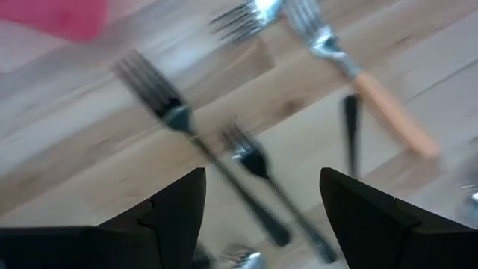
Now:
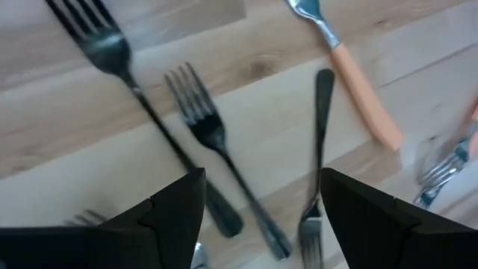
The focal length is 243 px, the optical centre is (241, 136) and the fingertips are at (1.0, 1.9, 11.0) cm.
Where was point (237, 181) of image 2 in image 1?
[282, 199]
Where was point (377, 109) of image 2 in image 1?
[406, 122]
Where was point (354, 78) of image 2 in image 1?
[378, 98]
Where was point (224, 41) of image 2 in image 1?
[259, 89]
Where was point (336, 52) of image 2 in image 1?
[358, 78]
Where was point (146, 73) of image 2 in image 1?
[204, 125]
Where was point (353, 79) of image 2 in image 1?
[377, 99]
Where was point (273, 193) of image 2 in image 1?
[317, 206]
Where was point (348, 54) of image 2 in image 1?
[371, 76]
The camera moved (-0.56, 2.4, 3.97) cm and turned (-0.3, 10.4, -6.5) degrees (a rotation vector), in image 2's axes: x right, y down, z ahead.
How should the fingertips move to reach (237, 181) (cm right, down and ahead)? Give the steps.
Match in image 1: (282, 199)
Lens distortion: small
With the camera's turn undone = (282, 199) rotated by (0.3, -10.4, 6.5) degrees = (230, 199)
Parallax in y = 199 − 181 = 18 px
Pixels from centre = 199 − 136 = 63 px
Depth = (focal length × move down − pixels from centre × move ahead) / parallax = (243 × 2.4 − 63 × 3.97) / 18 = (583.2 − 250.11) / 18 = 333.09 / 18 = 18.5 cm
Right of the camera = (x − centre x) × depth / focal length = (237 − 241) × 18.5 / 243 = -0.3 cm
Down from the camera = (y − centre y) × depth / focal length = (181 − 136) × 18.5 / 243 = 3.4 cm
Offset = (right, down, depth) − fingertips = (-0.3, 3.4, 18.5) − (1.0, 1.9, 11.0) = (-1.3, 1.5, 7.5) cm
Between the fingers? no
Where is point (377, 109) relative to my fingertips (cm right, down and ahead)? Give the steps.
Match in image 1: (406, 122)
Lens distortion: small
With the camera's turn undone = (406, 122) rotated by (0.3, -10.4, 6.5) degrees = (349, 137)
Parallax in x = 349 − 377 = -28 px
Pixels from centre = 349 − 241 = 108 px
Depth = (focal length × move right − pixels from centre × move ahead) / parallax = (243 × (-0.56) − 108 × 3.97) / (-28) = (-136.08 − 428.76) / (-28) = -564.84 / (-28) = 20.2 cm
Right of the camera = (x − centre x) × depth / focal length = (377 − 241) × 20.2 / 243 = 11.3 cm
Down from the camera = (y − centre y) × depth / focal length = (109 − 136) × 20.2 / 243 = -2.2 cm
Offset = (right, down, depth) − fingertips = (11.3, -2.2, 20.2) − (1.0, 1.9, 11.0) = (10.3, -4.1, 9.2) cm
Between the fingers? no
